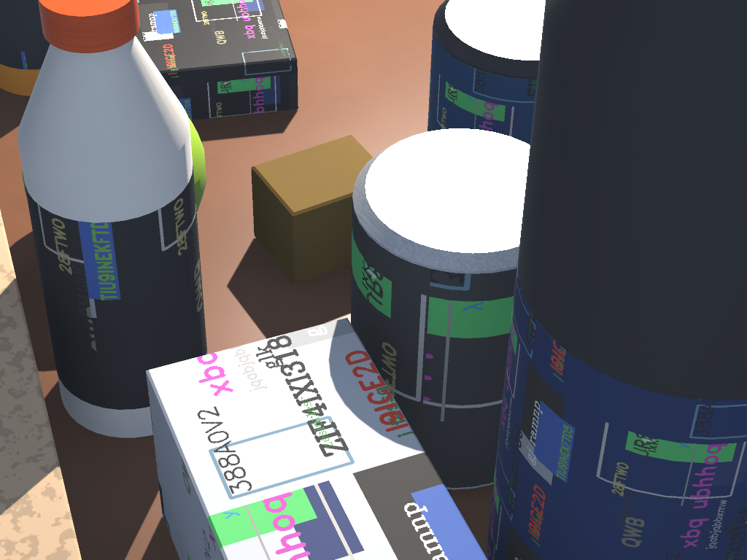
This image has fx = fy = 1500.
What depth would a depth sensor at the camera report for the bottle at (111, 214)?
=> Roughly 0.482 m
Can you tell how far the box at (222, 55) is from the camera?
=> Roughly 0.692 m
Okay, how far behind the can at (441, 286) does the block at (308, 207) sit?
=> Roughly 0.125 m
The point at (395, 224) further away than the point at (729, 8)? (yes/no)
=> Yes
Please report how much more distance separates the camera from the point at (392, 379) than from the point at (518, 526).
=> Roughly 0.083 m
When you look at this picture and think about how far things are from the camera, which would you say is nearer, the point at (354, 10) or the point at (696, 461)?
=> The point at (696, 461)
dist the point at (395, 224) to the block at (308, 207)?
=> Roughly 0.126 m
